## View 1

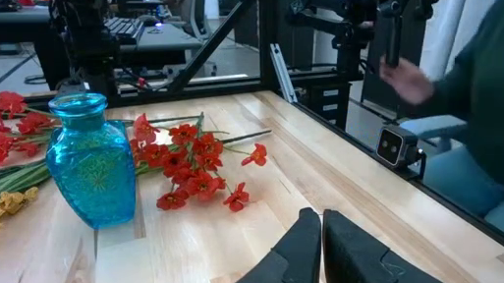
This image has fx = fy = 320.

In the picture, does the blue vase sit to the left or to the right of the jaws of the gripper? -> left
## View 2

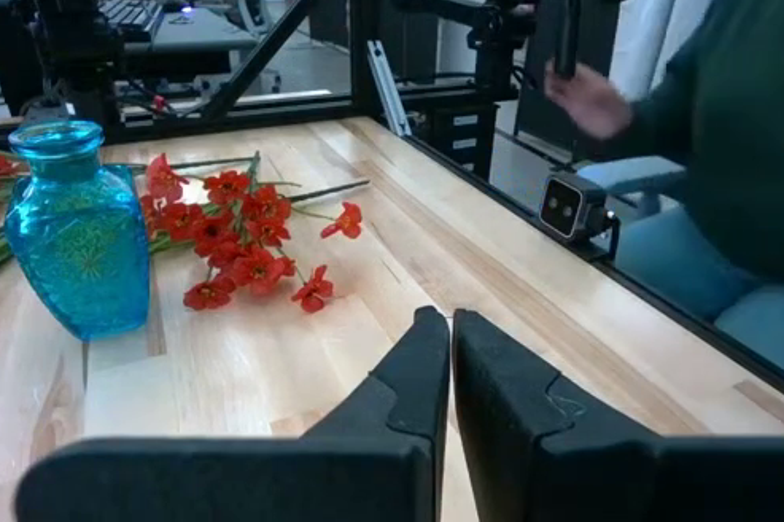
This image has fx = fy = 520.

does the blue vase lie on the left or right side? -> left
